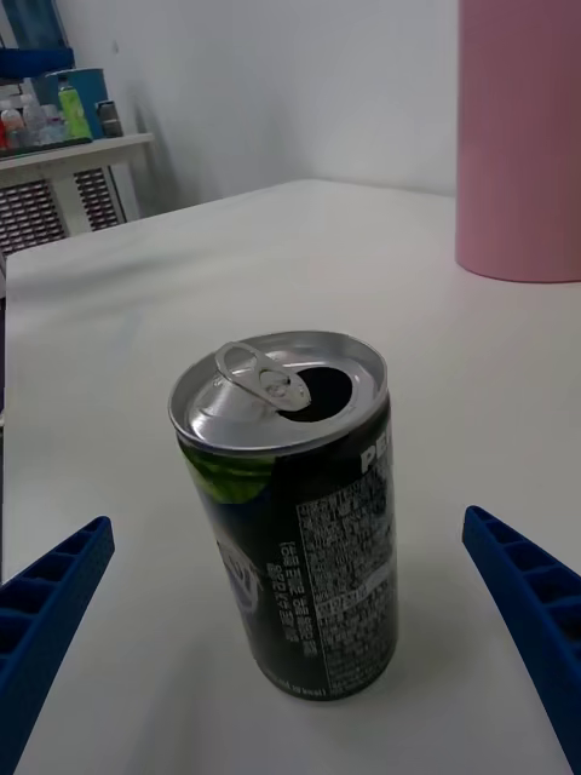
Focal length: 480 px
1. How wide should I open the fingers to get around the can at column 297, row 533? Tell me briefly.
Looks like 4.6 cm.
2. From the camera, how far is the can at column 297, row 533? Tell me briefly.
Roughly 10.3 cm.
